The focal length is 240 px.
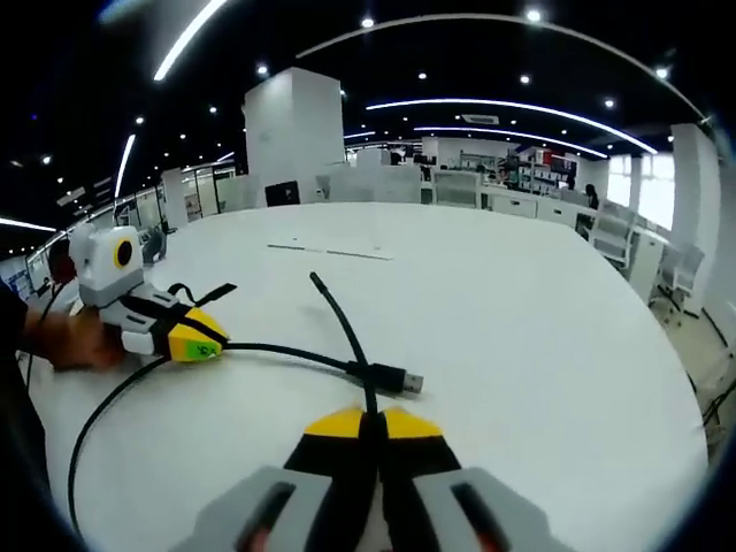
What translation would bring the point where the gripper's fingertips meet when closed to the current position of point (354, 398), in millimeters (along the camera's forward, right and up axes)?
(17, -21, -12)

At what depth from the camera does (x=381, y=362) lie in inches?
6.82

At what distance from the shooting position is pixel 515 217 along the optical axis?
0.671 m

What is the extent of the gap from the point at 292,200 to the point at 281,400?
2.787m

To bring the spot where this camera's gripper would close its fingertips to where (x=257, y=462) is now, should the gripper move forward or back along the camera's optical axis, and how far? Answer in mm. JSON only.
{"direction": "back", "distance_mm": 27}

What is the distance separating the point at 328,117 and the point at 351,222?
303.1 centimetres

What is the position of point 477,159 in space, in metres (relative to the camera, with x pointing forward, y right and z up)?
(4.829, 2.609, 3.256)

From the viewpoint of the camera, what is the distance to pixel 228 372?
164mm

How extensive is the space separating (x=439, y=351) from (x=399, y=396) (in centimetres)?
5.3

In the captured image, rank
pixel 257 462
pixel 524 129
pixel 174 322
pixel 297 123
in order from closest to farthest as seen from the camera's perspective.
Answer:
pixel 257 462
pixel 174 322
pixel 297 123
pixel 524 129

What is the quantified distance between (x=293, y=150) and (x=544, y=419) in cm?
303.7

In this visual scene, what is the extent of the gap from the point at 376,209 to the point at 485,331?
26.43 inches

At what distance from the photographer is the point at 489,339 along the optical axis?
184 mm

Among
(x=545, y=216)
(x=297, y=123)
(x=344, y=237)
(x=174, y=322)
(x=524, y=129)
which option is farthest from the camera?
(x=524, y=129)

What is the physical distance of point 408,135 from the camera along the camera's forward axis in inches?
204.27

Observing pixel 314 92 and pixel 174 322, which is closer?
pixel 174 322

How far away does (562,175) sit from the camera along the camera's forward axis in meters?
3.091

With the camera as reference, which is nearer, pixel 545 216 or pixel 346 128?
pixel 545 216

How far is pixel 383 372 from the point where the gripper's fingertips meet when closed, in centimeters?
2.1

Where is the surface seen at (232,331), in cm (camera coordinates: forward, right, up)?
(21.4, -13.8, -3.9)

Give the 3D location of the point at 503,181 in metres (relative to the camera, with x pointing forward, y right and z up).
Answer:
(4.355, 2.923, 2.471)

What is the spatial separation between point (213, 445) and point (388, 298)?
21.0 cm

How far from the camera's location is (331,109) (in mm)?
2623

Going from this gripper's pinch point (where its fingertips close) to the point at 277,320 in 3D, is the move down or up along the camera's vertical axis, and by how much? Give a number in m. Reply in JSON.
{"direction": "up", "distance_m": 0.028}

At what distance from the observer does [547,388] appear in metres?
0.129

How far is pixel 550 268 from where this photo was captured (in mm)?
306
